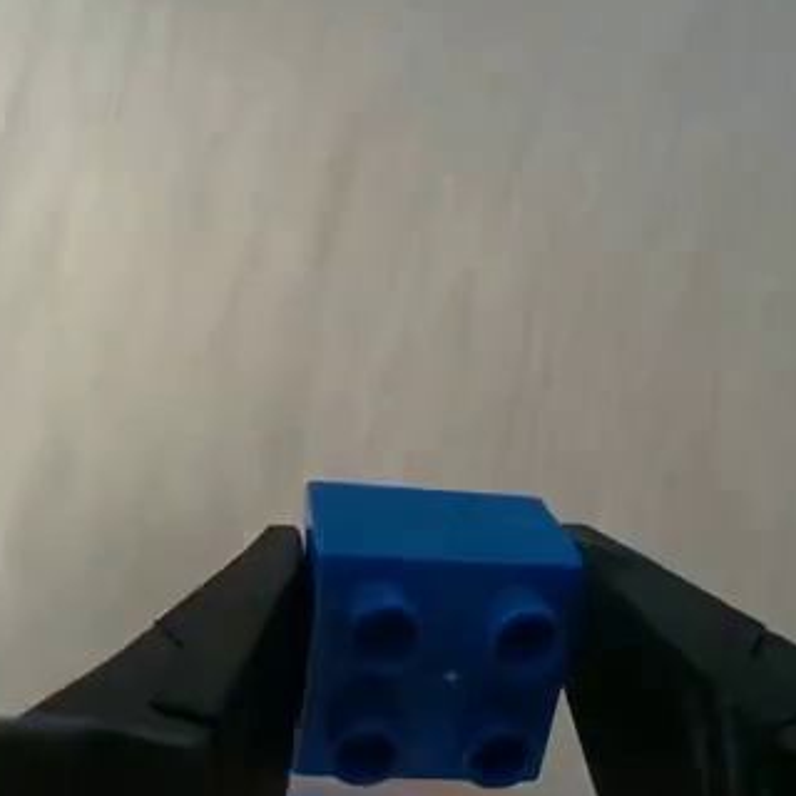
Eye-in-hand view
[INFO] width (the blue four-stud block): 1 inch
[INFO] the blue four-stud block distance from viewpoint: 3 inches
